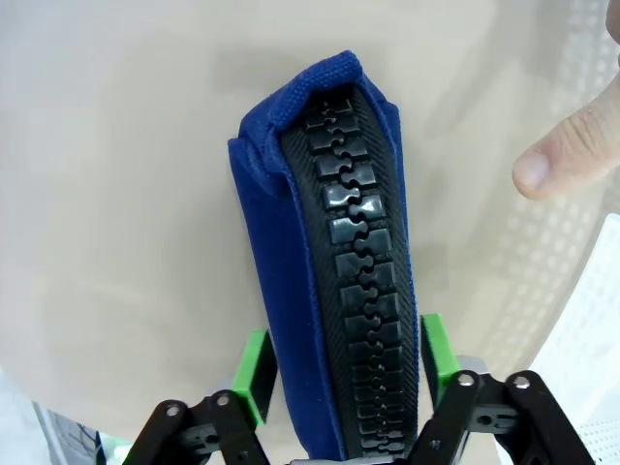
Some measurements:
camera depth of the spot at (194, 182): 168 millimetres
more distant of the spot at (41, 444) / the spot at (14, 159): The spot at (41, 444)
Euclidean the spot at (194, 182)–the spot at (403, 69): 117 millimetres
